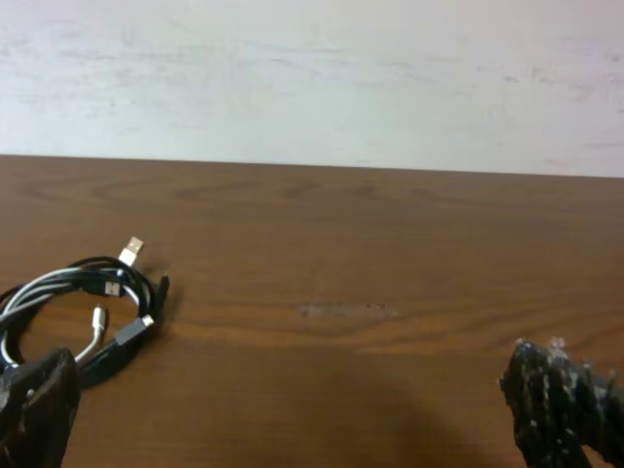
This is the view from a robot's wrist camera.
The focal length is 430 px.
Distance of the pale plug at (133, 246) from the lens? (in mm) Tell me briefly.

It's 371 mm away.

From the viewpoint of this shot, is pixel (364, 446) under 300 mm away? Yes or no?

Yes

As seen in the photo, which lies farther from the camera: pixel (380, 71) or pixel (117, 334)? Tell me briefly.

That would be pixel (380, 71).

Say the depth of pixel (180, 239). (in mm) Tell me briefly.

The depth is 435 mm.

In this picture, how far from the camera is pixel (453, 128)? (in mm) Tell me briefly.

It's about 598 mm away.

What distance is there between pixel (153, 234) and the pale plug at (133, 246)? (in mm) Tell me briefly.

I'd say 72 mm.

